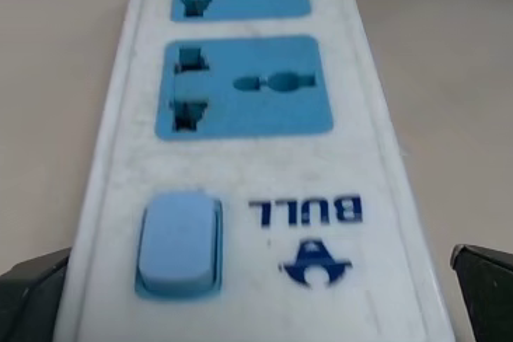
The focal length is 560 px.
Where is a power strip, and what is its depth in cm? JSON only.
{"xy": [252, 289], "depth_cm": 8.0}
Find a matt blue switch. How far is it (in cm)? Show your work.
Position in the image: (178, 265)
Opposite edges: (140, 243), (219, 246)
Apparent span = √((219 − 140)² + (246 − 243)²) = 79 px
Physical span ≈ 1.2 cm
Distance = focal length × physical span / apparent span = 560 × 1.2 / 79 = 8.5 cm
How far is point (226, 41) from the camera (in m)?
0.12
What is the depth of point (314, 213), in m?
0.09
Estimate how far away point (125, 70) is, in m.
0.12
